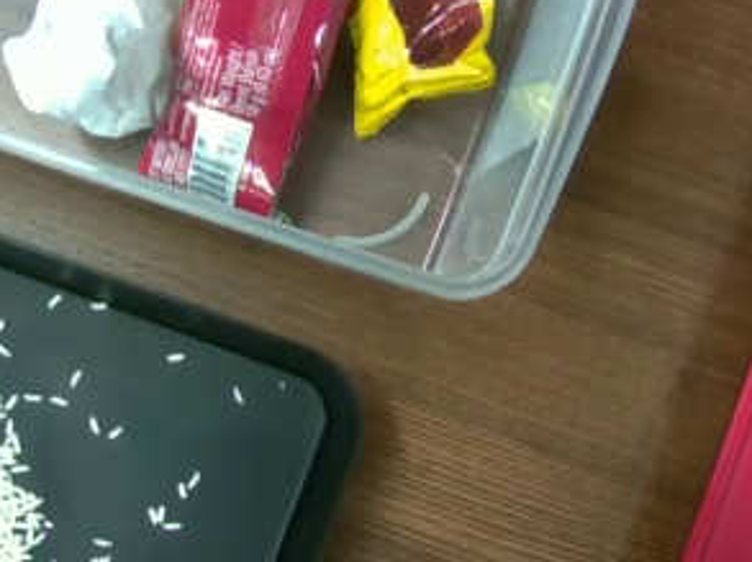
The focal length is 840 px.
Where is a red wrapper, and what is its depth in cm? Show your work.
Pixel: (247, 55)
Edges: (178, 29), (322, 76)
Size in the image = √((322 − 178)² + (76 − 29)²) = 151 px
True size ≈ 4.6 cm
Distance from the camera = focal length × true size / size in the image = 840 × 4.6 / 151 = 25.6 cm
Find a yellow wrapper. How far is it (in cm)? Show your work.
Pixel: (424, 19)
Edges: (352, 30), (488, 30)
Size in the image = 488 − 352 = 136 px
True size ≈ 4.5 cm
Distance from the camera = focal length × true size / size in the image = 840 × 4.5 / 136 = 27.8 cm
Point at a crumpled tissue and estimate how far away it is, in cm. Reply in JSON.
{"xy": [101, 29], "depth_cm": 23.8}
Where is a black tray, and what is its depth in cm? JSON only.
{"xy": [206, 517], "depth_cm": 29.6}
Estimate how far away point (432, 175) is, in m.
0.304
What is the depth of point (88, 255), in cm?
29.3
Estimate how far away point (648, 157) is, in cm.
31.5
